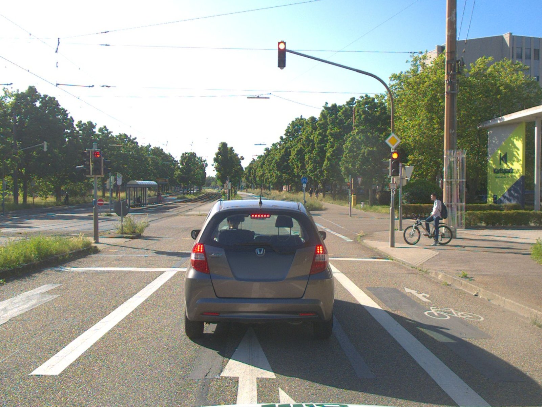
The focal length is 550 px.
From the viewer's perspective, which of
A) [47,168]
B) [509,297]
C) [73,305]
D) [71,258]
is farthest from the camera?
[47,168]

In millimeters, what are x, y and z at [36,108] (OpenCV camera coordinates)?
(-28754, -11117, 67226)

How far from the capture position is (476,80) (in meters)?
52.5

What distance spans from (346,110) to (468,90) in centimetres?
1615

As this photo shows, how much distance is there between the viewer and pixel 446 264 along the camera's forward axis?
13606 mm

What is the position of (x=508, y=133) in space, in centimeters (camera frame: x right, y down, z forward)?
(2182, -609, 4998)

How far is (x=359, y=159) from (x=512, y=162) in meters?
13.8

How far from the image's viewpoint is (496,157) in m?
51.6

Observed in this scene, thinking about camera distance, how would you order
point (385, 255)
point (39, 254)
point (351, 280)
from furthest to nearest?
point (385, 255) → point (39, 254) → point (351, 280)

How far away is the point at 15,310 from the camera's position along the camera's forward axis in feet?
24.7

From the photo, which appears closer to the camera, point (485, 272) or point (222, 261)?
point (222, 261)

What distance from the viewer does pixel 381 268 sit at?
42.3 ft

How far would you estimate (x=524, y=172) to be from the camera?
48.5 metres

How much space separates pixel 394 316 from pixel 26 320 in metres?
4.83

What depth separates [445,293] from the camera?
9.53 m

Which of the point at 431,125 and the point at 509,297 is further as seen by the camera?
the point at 431,125

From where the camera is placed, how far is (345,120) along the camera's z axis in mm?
67586

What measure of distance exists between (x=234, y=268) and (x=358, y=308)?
303 cm

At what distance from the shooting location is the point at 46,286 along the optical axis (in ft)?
31.3

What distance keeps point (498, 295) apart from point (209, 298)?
541 centimetres

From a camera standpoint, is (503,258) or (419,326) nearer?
(419,326)

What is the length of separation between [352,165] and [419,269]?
43.1 meters

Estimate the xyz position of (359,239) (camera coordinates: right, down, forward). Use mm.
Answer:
(3547, 1401, 21984)
